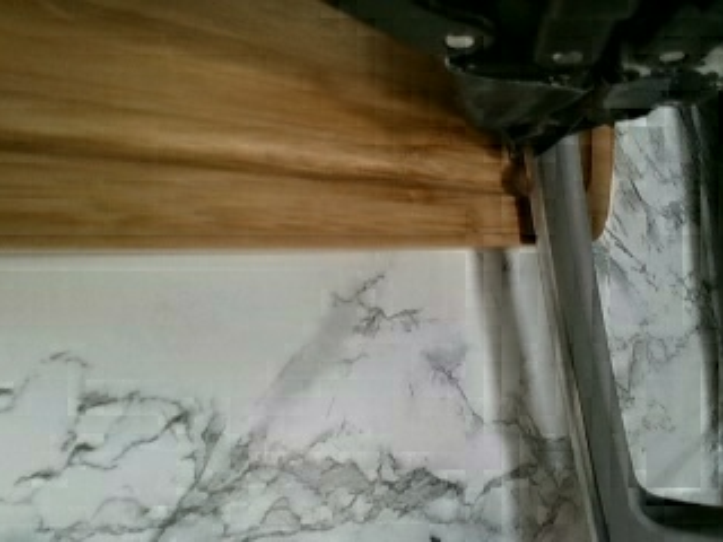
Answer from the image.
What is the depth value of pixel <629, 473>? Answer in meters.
About 0.196 meters.

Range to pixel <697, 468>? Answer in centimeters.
Estimated at 33.2 centimeters.

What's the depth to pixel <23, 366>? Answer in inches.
The camera is 5.0 inches from pixel <23, 366>.

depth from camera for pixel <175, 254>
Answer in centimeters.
That's 14.8 centimeters.

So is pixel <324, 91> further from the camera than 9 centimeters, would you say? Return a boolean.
true

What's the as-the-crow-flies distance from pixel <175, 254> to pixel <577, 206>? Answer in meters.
Just about 0.109 meters.

